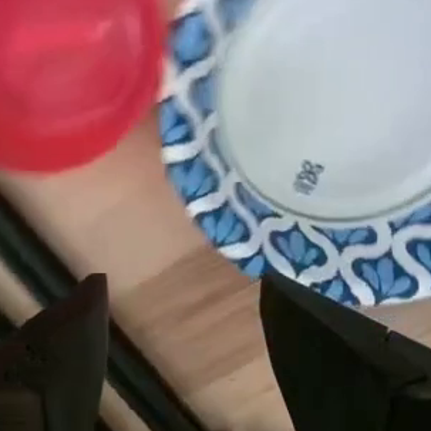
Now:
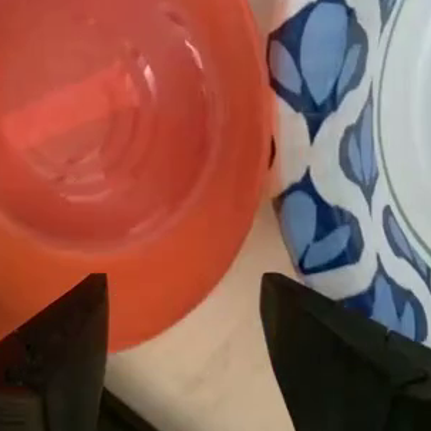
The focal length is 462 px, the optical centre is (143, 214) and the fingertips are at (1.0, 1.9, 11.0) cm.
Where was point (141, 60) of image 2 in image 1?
[103, 18]
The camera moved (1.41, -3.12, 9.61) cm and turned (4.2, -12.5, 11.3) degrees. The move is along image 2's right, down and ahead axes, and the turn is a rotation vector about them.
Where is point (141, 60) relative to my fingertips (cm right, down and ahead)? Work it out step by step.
In image 1: (103, 18)
Lens distortion: small, but the shift is too small to rely on once the turn is undone
Estimated depth ≈ 13.1 cm
Right of the camera = (x − centre x) × depth / focal length = (141 − 143) × 13.1 / 462 = -0.1 cm
Down from the camera = (y − centre y) × depth / focal length = (60 − 214) × 13.1 / 462 = -4.4 cm
Offset = (right, down, depth) − fingertips = (-0.1, -4.4, 13.1) − (1.0, 1.9, 11.0) = (-1.1, -6.3, 2.1) cm
Between the fingers? no
